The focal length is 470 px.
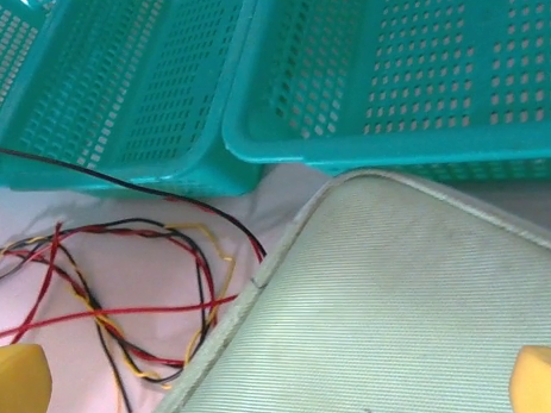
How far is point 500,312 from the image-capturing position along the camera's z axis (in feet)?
0.609

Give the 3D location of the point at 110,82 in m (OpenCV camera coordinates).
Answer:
(-0.181, -0.136, 0.509)

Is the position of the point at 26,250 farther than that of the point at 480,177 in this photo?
Yes

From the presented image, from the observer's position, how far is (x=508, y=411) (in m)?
0.172

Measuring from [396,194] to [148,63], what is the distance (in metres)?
0.406

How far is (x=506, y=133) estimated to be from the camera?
198 mm

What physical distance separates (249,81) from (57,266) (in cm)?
30.4

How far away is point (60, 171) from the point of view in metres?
0.345

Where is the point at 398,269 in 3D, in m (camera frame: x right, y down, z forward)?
(0.055, 0.029, 0.212)

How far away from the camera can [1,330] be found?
0.469 m

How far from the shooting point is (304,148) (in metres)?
0.247

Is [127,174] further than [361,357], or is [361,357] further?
[127,174]

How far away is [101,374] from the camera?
383 mm

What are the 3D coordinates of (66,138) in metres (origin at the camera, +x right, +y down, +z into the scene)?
(-0.209, -0.068, 0.464)

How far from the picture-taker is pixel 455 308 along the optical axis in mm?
195

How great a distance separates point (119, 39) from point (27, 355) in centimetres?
49.9

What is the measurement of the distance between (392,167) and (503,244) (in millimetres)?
65

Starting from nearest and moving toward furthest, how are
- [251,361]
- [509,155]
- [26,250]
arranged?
1. [509,155]
2. [251,361]
3. [26,250]

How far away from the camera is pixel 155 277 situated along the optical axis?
401 mm

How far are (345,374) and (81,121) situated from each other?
392 mm

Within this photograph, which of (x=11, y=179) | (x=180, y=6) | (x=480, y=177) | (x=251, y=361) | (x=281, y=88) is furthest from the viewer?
(x=180, y=6)

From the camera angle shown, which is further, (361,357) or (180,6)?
(180,6)

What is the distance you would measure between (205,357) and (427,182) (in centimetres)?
14.4
